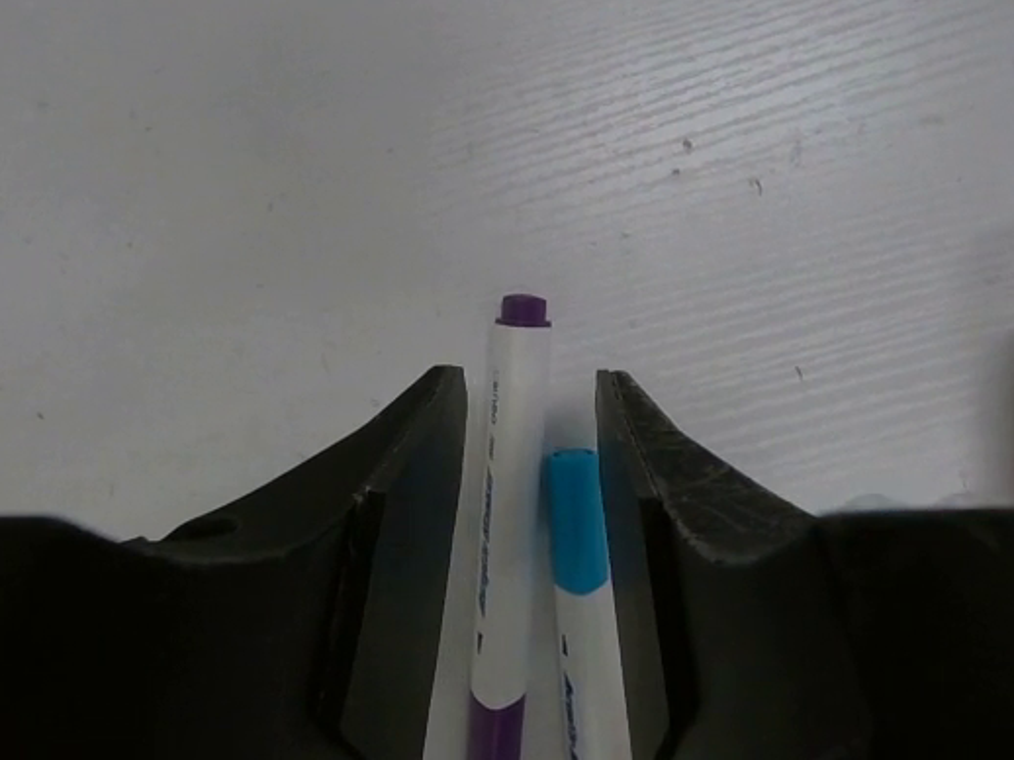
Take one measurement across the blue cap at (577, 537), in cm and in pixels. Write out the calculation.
True size: about 3.2 cm
Edge pixels: (570, 452), (583, 594)
Apparent size = sqrt((583 - 570)^2 + (594 - 452)^2) = 143 px
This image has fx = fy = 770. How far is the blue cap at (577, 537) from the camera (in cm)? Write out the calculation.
Distance = focal length * true size / apparent size = 770 * 3.2 / 143 = 17.2 cm
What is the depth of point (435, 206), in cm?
17.7
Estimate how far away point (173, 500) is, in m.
0.18
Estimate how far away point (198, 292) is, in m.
0.18
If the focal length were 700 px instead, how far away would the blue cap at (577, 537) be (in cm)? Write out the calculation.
Distance = focal length * true size / apparent size = 700 * 3.2 / 143 = 15.7 cm
